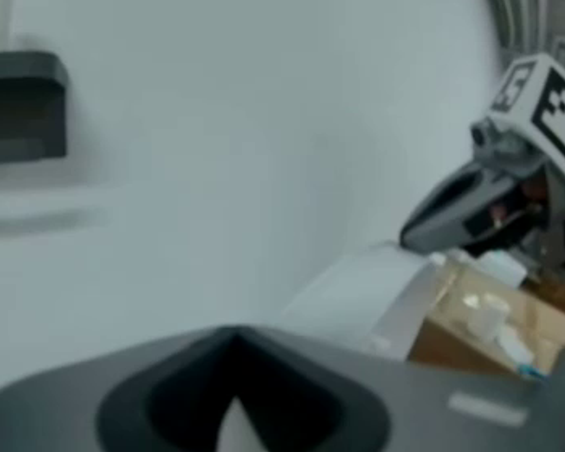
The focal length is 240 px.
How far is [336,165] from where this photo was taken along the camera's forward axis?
1.709 ft

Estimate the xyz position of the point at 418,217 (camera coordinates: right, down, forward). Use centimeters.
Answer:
(12.4, -0.7, 21.4)

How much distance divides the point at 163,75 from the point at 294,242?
1.299 feet

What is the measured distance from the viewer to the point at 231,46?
277mm

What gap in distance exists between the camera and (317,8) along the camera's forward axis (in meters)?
0.34

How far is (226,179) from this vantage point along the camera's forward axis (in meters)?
0.36

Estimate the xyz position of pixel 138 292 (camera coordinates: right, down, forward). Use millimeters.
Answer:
(-216, 107, 323)

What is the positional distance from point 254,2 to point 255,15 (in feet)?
0.07

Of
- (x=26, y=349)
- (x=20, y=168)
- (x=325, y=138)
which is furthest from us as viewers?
(x=325, y=138)

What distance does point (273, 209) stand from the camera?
445 millimetres

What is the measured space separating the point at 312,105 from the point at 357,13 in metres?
0.24

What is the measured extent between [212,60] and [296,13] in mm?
180

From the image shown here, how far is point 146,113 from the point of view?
9.58 inches

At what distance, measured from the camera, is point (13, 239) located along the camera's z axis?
0.18m

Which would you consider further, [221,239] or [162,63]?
[221,239]

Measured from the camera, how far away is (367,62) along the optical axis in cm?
47.1

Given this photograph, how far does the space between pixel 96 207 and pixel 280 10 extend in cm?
39.6

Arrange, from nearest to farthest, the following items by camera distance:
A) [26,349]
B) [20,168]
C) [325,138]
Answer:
1. [20,168]
2. [26,349]
3. [325,138]

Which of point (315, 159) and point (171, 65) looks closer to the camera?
point (171, 65)

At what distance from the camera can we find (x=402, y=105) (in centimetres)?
63.9

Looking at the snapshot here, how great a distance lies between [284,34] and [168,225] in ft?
1.14

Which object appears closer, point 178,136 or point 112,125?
point 112,125

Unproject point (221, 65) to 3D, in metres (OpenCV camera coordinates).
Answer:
(-0.075, -0.219, 0.281)
